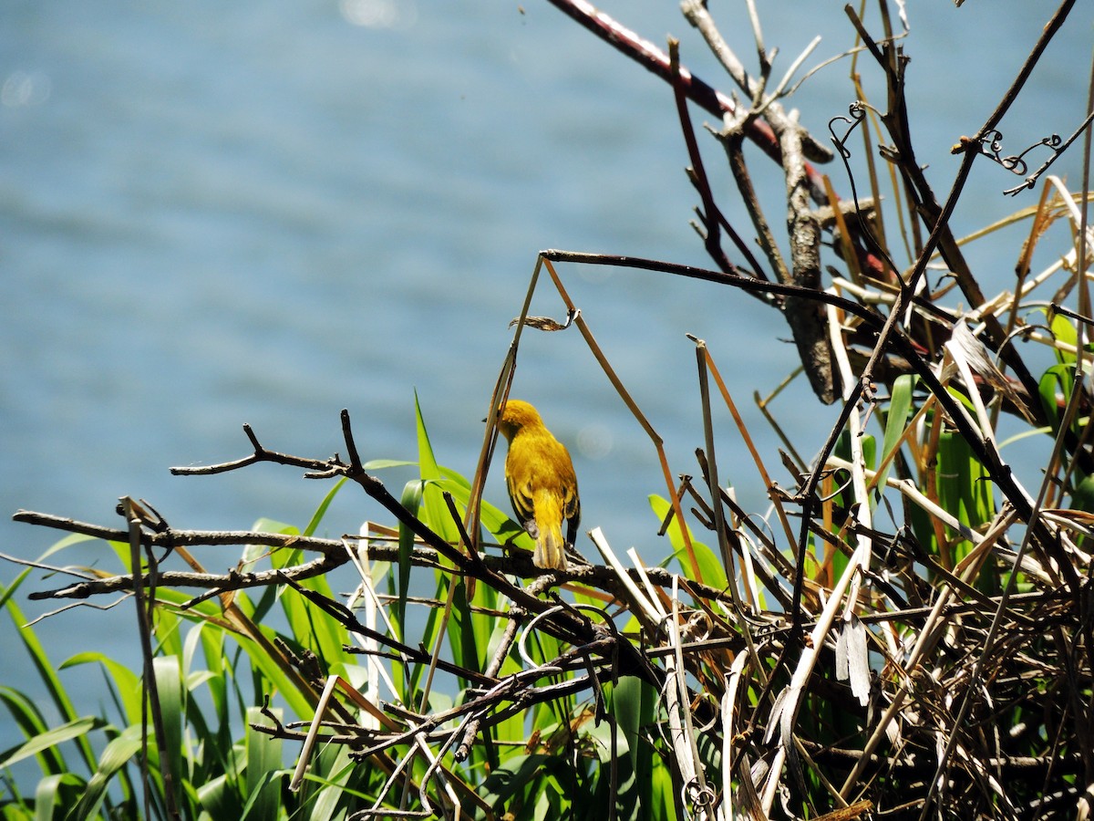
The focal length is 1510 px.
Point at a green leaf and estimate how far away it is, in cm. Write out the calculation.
Location: (407, 546)
Endpoints: (399, 628), (414, 480)
Size in the image = sqrt((414 - 399)**2 + (628 - 480)**2) = 149 px
Real size ~ 10.5 cm
Distance = focal length * real size / size in the image = 1510 * 10.5 / 149 = 106.4 cm
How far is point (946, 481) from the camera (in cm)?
124.4
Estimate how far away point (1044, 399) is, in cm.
122.6
